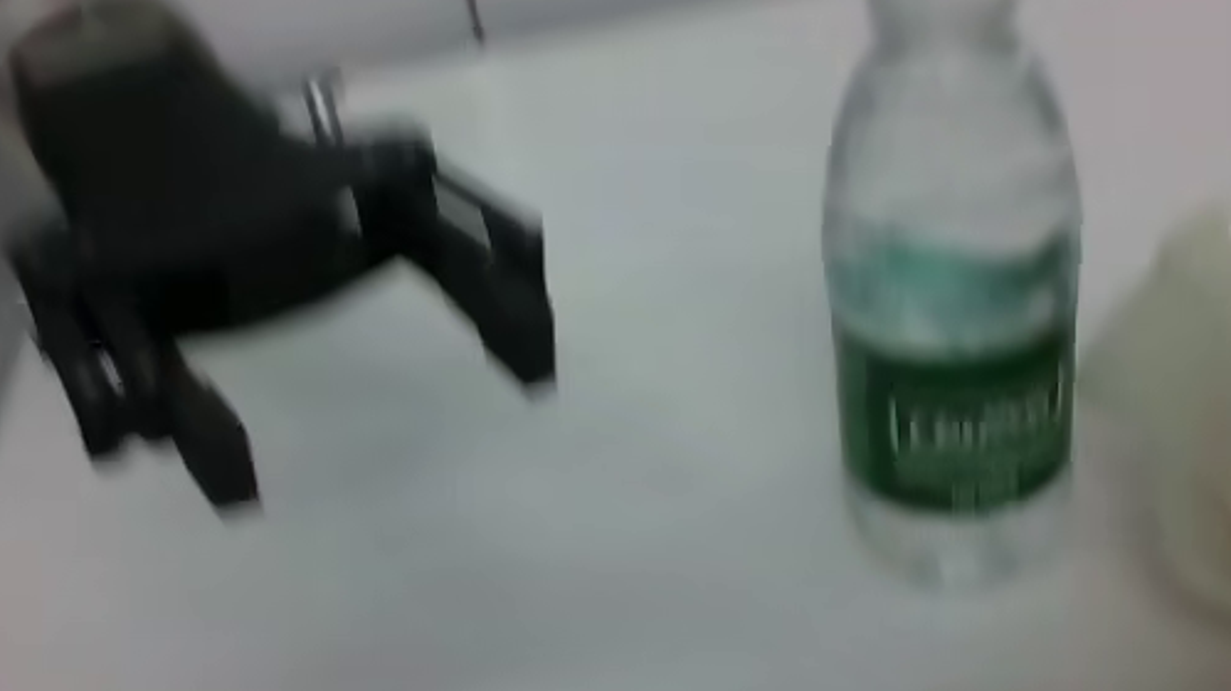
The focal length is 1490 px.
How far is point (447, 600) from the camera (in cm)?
43.1
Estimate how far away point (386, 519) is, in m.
0.467
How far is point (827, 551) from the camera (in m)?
0.423
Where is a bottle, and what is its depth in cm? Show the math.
Position in the image: (953, 206)
Edges: (825, 239), (1076, 239)
Span in pixels = 1076 − 825 = 251 px
Physical span ≈ 5.7 cm
Depth = focal length × physical span ÷ span in pixels = 1490 × 5.7 ÷ 251 = 33.8 cm
